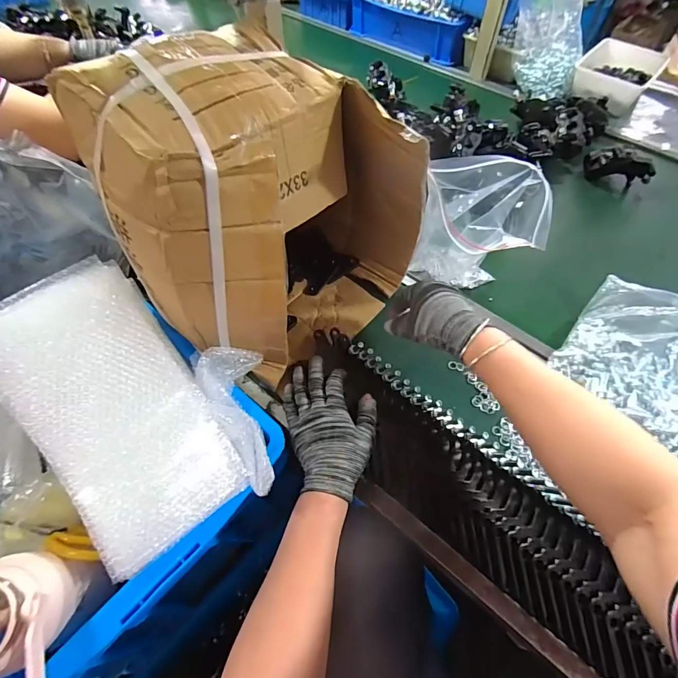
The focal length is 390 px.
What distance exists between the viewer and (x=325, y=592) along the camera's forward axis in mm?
376

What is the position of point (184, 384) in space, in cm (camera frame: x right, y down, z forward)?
(-17.5, 5.1, 44.1)

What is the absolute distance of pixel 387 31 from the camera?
107.3cm

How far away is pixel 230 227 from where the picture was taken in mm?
371

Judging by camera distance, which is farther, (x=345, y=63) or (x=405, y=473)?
(x=345, y=63)

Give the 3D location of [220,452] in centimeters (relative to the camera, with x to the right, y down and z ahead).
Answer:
(-12.6, 12.2, 41.3)

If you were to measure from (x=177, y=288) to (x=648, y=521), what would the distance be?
0.446 metres

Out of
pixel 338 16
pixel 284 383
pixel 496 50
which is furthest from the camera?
pixel 338 16

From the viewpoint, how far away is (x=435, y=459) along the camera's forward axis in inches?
18.25

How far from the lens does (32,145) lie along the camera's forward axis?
0.368 m

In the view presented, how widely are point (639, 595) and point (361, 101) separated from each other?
48.2cm

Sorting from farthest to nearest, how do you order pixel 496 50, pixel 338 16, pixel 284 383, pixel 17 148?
pixel 338 16, pixel 496 50, pixel 284 383, pixel 17 148

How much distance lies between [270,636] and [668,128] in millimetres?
1283

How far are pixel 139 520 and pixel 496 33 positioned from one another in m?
1.182

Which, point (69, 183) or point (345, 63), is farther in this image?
point (345, 63)

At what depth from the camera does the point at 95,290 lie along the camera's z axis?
42.2 cm

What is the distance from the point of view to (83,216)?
434 mm

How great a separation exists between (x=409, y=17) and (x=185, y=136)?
1.019 m

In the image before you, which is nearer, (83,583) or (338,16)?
(83,583)

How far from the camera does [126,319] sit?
1.416ft

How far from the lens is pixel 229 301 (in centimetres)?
42.4

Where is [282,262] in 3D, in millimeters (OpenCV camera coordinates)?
(-60, -80, 406)

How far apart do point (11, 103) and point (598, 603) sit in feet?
2.969
